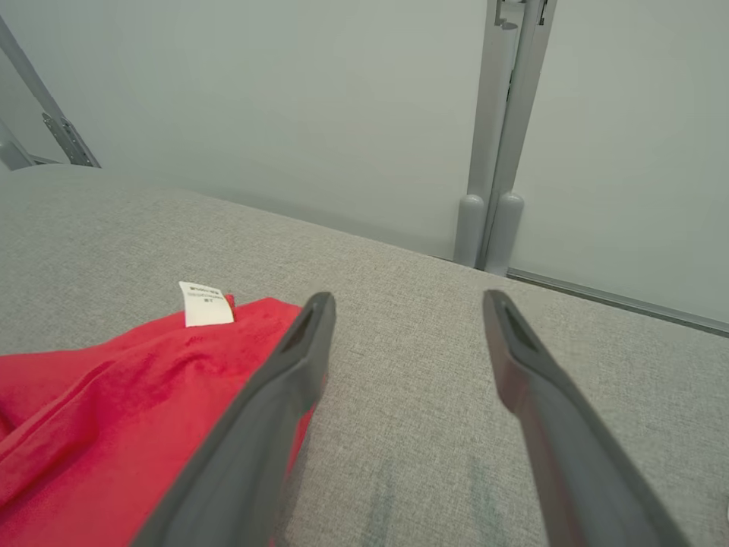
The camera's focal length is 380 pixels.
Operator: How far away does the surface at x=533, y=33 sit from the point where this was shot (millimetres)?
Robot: The camera is 391 millimetres from the surface at x=533, y=33.
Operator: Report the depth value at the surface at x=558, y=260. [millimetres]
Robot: Its depth is about 588 millimetres.
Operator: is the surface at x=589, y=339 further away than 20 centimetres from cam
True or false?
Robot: true
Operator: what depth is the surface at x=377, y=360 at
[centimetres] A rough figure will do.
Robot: Estimated at 25 centimetres.
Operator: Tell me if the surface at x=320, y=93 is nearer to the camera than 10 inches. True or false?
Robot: false
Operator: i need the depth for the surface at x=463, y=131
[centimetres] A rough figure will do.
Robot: It's about 49 centimetres away.
